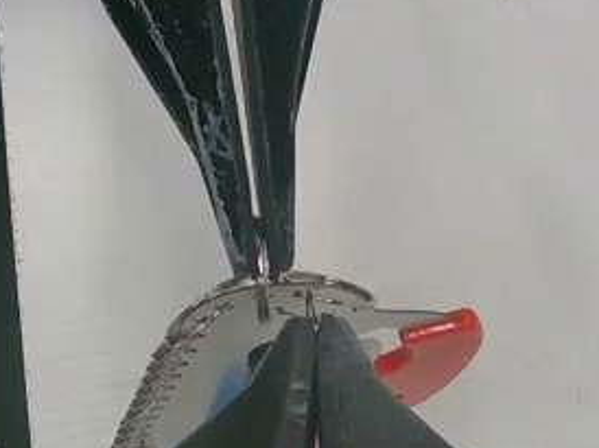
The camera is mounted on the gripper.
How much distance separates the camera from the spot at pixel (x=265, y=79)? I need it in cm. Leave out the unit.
15.6

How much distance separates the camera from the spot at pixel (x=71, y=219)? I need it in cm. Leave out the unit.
38.1

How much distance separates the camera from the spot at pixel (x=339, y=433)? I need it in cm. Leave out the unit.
9.4

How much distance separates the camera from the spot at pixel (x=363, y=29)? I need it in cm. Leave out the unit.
44.7

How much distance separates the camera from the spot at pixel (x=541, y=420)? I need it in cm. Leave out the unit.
35.3

